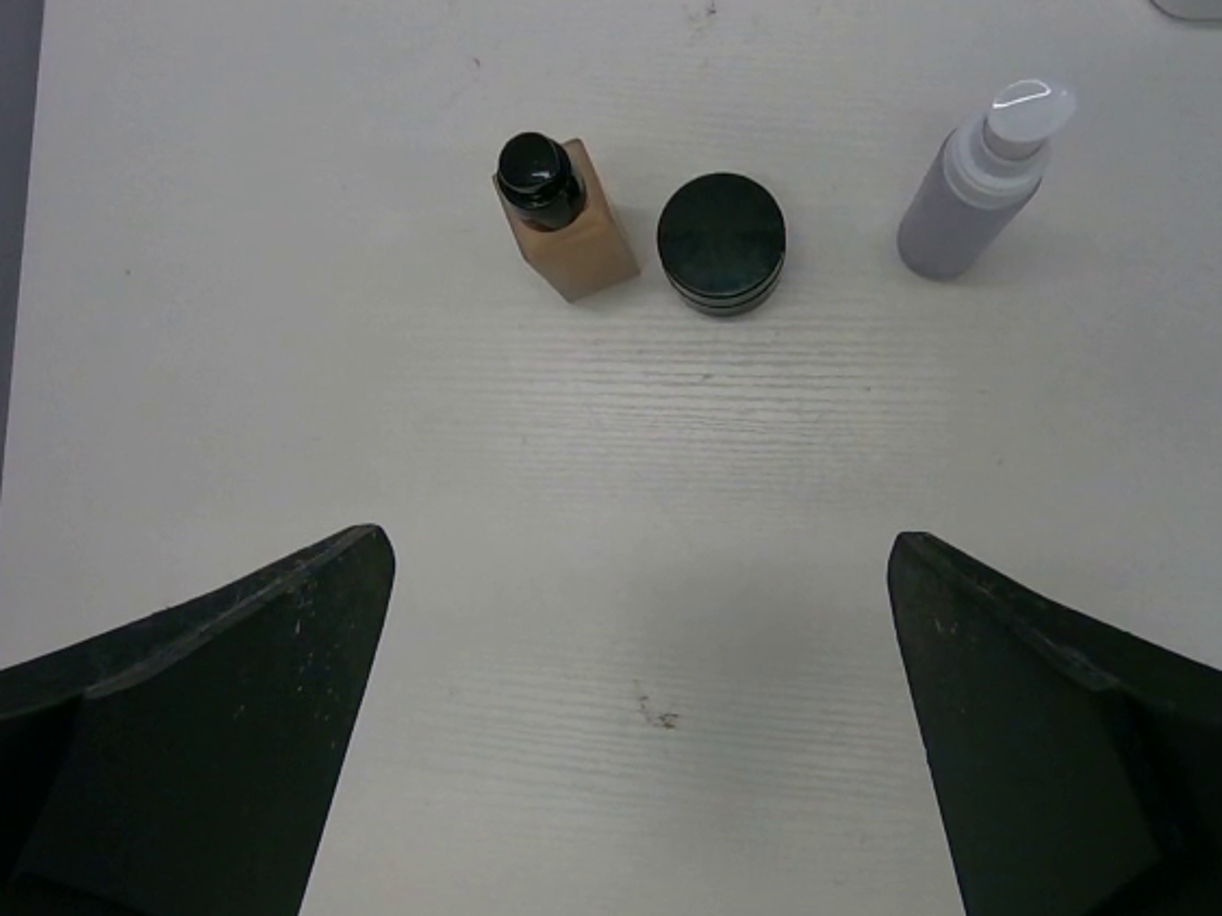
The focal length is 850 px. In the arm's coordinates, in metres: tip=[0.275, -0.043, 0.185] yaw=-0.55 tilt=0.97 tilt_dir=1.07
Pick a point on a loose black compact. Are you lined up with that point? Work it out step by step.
Loose black compact: at (721, 242)
Where the gripper would land if lowered vertically: (690, 535)
Error right in the picture: about 0.012 m
Error up in the picture: about 0.100 m
Picture right, in the arm's axes = (cos(yaw), sin(yaw)) = (cos(-0.55), sin(-0.55)) = (0.853, -0.523)
Picture up, in the arm's axes = (-sin(yaw), cos(yaw)) = (0.523, 0.853)
Move = error right * picture right + error up * picture up = 0.012 * (0.853, -0.523) + 0.100 * (0.523, 0.853) = (0.063, 0.079) m
New position = tip + move = (0.275, -0.043) + (0.063, 0.079) = (0.338, 0.036) m
Length of the move = sqrt(0.063^2 + 0.079^2) = 0.101 m
Lined up (within 0.02 m)? 0.101 >= 0.02, so no
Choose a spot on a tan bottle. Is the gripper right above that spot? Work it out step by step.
Tan bottle: at (571, 231)
Where the gripper would land if lowered vertically: (690, 535)
Error right in the picture: about -0.033 m
Error up in the picture: about 0.095 m
Picture right, in the arm's axes = (cos(yaw), sin(yaw)) = (cos(-0.55), sin(-0.55)) = (0.853, -0.523)
Picture up, in the arm's axes = (-sin(yaw), cos(yaw)) = (0.523, 0.853)
Move = error right * picture right + error up * picture up = -0.033 * (0.853, -0.523) + 0.095 * (0.523, 0.853) = (0.022, 0.098) m
New position = tip + move = (0.275, -0.043) + (0.022, 0.098) = (0.297, 0.055) m
Length of the move = sqrt(0.022^2 + 0.098^2) = 0.100 m
Lined up (within 0.02 m)? 0.100 >= 0.02, so no
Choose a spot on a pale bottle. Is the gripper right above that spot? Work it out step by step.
Pale bottle: at (973, 198)
Where the gripper would land if lowered vertically: (690, 535)
Error right in the picture: about 0.085 m
Error up in the picture: about 0.097 m
Picture right, in the arm's axes = (cos(yaw), sin(yaw)) = (cos(-0.55), sin(-0.55)) = (0.853, -0.523)
Picture up, in the arm's axes = (-sin(yaw), cos(yaw)) = (0.523, 0.853)
Move = error right * picture right + error up * picture up = 0.085 * (0.853, -0.523) + 0.097 * (0.523, 0.853) = (0.123, 0.038) m
New position = tip + move = (0.275, -0.043) + (0.123, 0.038) = (0.398, -0.005) m
Length of the move = sqrt(0.123^2 + 0.038^2) = 0.129 m
Lined up (within 0.02 m)? 0.129 >= 0.02, so no
